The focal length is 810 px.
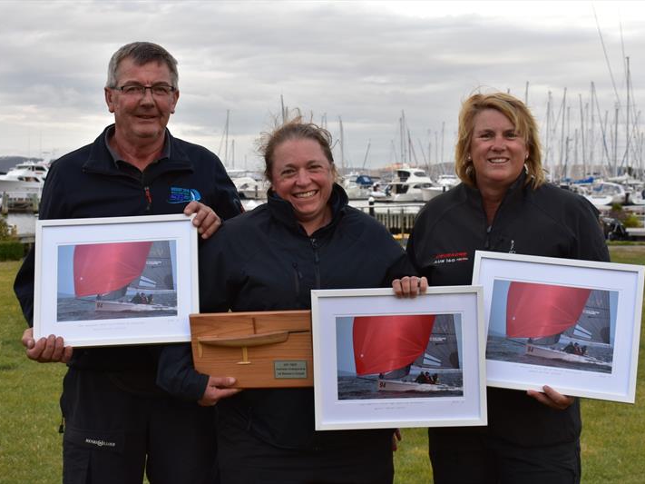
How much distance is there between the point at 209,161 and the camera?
174 inches

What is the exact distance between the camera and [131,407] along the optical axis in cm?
413

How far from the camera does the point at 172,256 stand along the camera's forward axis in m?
3.87

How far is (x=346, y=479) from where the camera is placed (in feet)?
12.0

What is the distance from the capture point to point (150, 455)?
4.22 meters

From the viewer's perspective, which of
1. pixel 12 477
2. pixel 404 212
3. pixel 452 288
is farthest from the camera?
pixel 404 212

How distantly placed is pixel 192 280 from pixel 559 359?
1736 mm

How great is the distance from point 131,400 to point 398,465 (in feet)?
12.0

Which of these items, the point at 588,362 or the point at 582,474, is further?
the point at 582,474

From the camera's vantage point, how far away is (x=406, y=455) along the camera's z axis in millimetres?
7424

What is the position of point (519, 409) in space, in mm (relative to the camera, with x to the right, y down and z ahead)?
(925, 784, 3839)

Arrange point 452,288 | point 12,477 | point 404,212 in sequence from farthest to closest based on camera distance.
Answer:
1. point 404,212
2. point 12,477
3. point 452,288

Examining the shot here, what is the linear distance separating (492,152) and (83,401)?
2402 mm

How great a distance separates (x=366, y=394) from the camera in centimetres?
366

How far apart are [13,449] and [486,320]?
5.48 m

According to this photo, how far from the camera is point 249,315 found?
3586 millimetres

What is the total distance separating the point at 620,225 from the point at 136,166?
91.7ft

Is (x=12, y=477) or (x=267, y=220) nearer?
(x=267, y=220)

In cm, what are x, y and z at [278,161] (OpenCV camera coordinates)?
(-20, -38, 379)

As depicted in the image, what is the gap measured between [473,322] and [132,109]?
193cm

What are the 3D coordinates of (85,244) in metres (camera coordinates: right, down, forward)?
(-1.14, 0.01, 3.92)

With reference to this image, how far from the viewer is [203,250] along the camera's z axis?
389 cm
